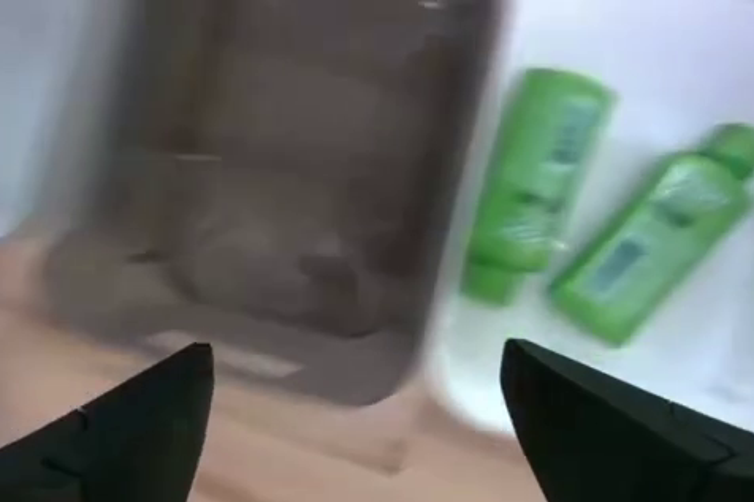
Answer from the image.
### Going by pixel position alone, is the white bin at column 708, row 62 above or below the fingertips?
above

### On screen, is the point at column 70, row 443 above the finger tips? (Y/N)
N

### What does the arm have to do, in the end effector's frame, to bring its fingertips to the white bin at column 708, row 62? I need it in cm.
right: 15.8, up: 6.7, forward: 14.8

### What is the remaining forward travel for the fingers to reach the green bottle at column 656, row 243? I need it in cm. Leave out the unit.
9.9

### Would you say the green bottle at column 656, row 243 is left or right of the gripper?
right

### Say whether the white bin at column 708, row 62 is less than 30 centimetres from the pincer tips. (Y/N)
Y

